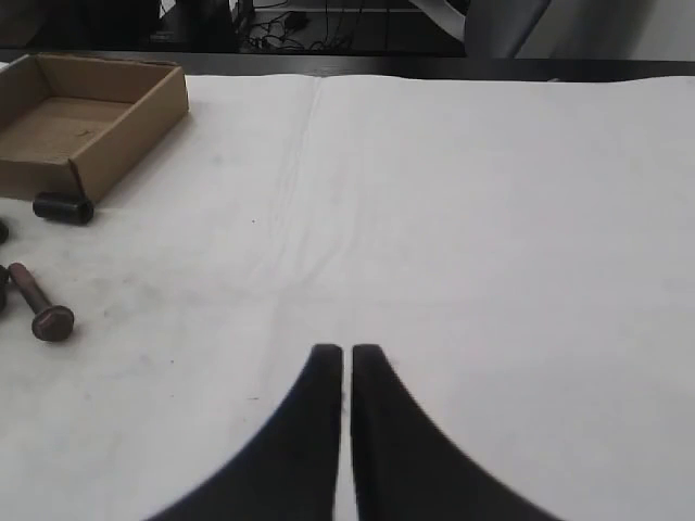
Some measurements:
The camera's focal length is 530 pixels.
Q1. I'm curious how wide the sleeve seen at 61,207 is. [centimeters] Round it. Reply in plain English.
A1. The sleeve seen at 61,207 is approximately 2 cm in width.

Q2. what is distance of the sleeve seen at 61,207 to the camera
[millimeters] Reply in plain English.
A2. The sleeve seen at 61,207 appears at a camera distance of 352 mm.

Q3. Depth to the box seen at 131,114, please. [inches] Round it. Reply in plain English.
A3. The distance between the lens and the box seen at 131,114 is 16 in.

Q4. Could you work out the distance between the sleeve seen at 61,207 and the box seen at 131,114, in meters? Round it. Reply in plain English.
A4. The box seen at 131,114 lies at a distance from the sleeve seen at 61,207 of about 0.09 m.

